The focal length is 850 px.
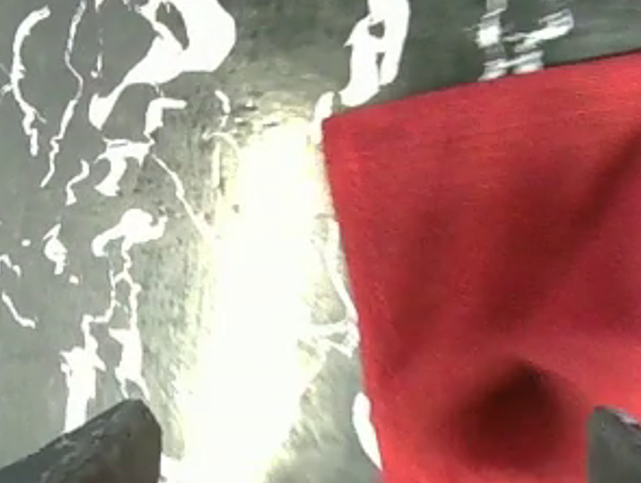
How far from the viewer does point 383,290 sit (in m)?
0.243

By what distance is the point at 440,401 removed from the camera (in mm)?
244

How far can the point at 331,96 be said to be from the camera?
0.237 m

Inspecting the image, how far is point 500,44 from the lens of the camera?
0.745 ft

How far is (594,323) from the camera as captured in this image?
0.232 metres

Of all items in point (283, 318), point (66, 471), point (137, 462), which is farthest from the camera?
point (283, 318)

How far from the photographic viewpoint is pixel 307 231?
0.245 metres

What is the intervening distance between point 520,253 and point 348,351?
5.8 cm

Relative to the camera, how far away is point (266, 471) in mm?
259

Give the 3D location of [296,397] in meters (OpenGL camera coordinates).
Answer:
(-0.007, -0.047, -0.254)

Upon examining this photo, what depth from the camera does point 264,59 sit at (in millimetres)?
239

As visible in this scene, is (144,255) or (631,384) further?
(144,255)

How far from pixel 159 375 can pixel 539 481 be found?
11.9cm

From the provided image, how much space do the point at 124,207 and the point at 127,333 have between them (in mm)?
38

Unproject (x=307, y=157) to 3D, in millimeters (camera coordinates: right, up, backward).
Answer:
(-3, 23, -241)

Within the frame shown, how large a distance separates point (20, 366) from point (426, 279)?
0.424 feet

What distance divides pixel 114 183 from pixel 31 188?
0.083 feet

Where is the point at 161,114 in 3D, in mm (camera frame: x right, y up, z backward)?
(-44, 35, -246)

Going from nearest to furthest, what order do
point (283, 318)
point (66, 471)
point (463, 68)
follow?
point (66, 471), point (463, 68), point (283, 318)

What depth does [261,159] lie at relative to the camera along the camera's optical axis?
243 mm

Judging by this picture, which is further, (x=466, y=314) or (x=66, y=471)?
(x=466, y=314)

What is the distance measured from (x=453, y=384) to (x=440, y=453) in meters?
0.023
